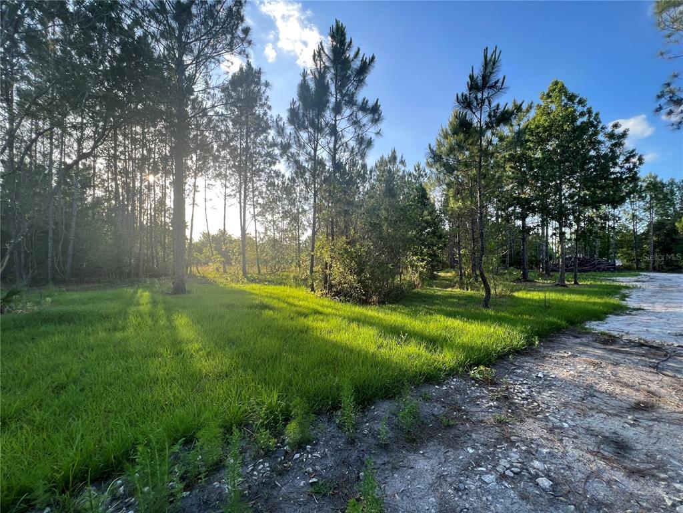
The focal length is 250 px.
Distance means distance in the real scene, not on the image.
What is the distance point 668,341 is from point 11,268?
85.0 feet

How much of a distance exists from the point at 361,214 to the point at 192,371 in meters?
7.73

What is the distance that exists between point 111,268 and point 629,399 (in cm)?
2137

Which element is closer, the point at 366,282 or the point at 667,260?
the point at 366,282

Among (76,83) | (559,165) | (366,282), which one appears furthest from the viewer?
(559,165)

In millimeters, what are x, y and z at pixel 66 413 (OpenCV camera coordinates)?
(-2383, 1360, 2168)

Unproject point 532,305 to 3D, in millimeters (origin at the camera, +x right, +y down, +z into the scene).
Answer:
(5705, 1463, 7473)

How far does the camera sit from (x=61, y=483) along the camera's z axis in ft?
5.08

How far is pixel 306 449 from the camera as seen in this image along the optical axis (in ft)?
6.46

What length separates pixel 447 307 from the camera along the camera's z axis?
7523mm

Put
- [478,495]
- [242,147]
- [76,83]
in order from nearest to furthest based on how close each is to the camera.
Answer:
[478,495] → [76,83] → [242,147]

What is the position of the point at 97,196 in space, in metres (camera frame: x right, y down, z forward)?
(-16.71, -4.09, 17.16)

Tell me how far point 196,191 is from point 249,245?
25.3ft

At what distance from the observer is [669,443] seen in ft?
6.66

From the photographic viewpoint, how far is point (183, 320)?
536cm

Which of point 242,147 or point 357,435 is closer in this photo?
point 357,435

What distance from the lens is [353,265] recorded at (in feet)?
28.0

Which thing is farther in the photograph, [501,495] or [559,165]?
[559,165]

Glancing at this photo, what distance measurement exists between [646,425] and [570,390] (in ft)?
2.11

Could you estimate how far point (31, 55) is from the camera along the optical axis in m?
3.91

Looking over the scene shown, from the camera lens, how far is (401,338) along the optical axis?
4277 millimetres

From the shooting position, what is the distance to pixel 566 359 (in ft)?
12.6

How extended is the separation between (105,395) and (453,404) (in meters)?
3.48
